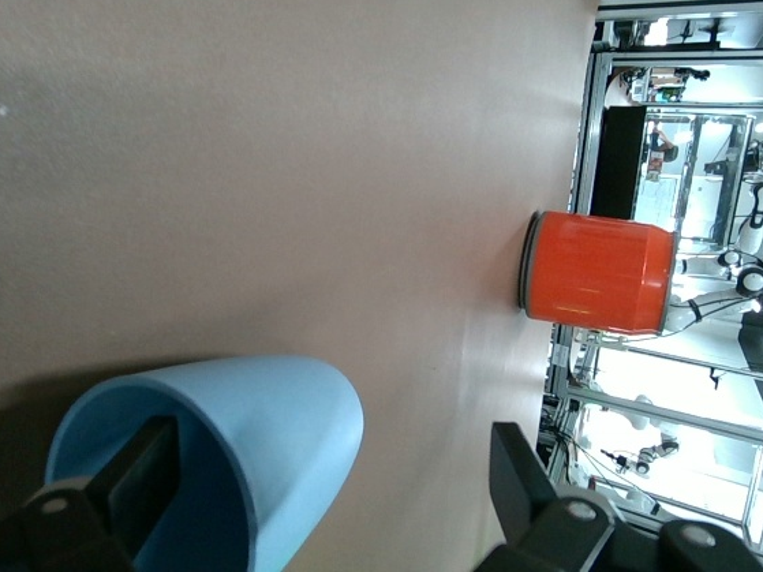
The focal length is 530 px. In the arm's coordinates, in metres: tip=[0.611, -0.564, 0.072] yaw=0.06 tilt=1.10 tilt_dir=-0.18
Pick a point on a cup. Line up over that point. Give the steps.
Cup: at (269, 442)
Going straight down, the gripper lands at: (302, 439)
Offset right in the picture: about -0.015 m
Offset up in the picture: about 0.008 m
Picture right, in the arm's axes = (cos(yaw), sin(yaw)) = (cos(0.06), sin(0.06)) = (0.998, 0.060)
Picture up, in the arm's axes = (-sin(yaw), cos(yaw)) = (-0.060, 0.998)
Move = offset right * picture right + offset up * picture up = -0.015 * (0.998, 0.060) + 0.008 * (-0.060, 0.998) = (-0.015, 0.007) m
Target = tip + move = (0.611, -0.564) + (-0.015, 0.007) = (0.596, -0.557) m
Length of the move = sqrt((-0.015)^2 + 0.007^2) = 0.017 m
Already lined up (within 0.02 m)? 0.017 < 0.02, so yes
